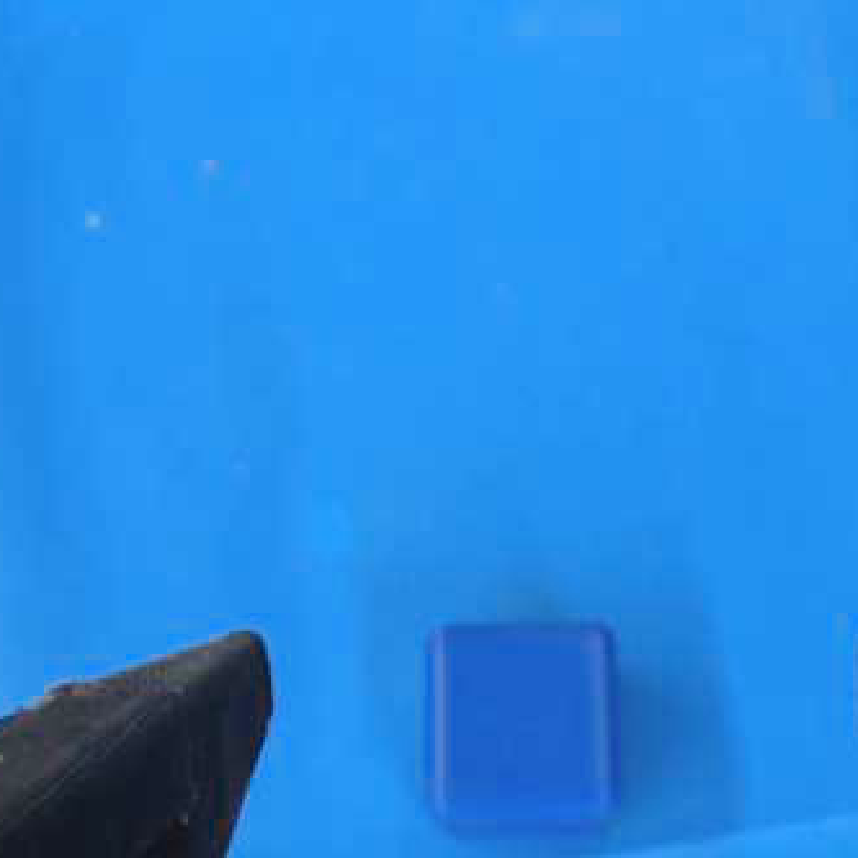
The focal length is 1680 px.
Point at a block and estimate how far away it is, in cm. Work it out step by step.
Pixel: (521, 725)
Edge pixels: (426, 731), (617, 731)
Size in pixels = 617 - 426 = 191 px
Actual size ≈ 4.1 cm
Distance = focal length * actual size / size in pixels = 1680 * 4.1 / 191 = 36.1 cm
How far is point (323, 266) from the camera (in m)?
0.429
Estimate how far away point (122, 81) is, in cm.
43.7
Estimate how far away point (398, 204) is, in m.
0.434
